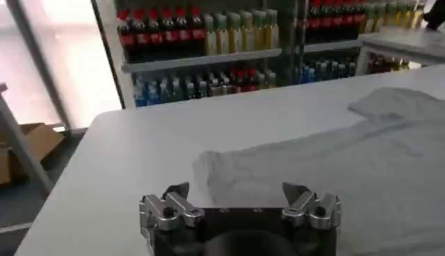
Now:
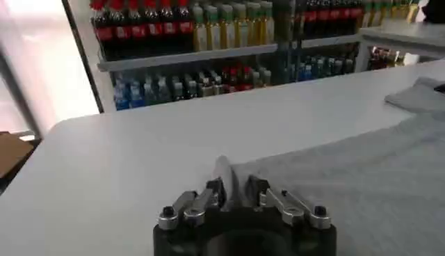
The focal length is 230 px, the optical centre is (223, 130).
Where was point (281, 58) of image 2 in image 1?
[286, 62]
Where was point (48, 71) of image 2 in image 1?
[77, 70]
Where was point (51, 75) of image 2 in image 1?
[80, 74]
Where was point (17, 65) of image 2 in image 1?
[53, 64]
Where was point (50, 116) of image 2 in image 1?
[78, 110]
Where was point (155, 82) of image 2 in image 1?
[170, 82]
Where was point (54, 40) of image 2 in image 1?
[84, 42]
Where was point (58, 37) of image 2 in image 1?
[87, 40]
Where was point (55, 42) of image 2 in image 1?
[85, 45]
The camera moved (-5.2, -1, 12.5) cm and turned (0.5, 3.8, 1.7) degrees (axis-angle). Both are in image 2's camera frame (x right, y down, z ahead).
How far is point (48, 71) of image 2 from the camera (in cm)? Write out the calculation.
In image 1: (77, 70)
Lens distortion: small
Without the rotation = (77, 70) rotated by (-0.5, -3.8, -1.7) degrees = (53, 74)
Shift in x = 53 - 48 = 5 px, too small to triangulate
Depth by eye: about 156.6 cm
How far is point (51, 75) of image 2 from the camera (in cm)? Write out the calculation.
In image 1: (80, 74)
Lens distortion: small
Without the rotation = (80, 74) rotated by (-0.5, -3.8, -1.7) degrees = (57, 78)
Shift in x = 57 - 51 = 6 px, too small to triangulate
Depth by eye: about 158.5 cm
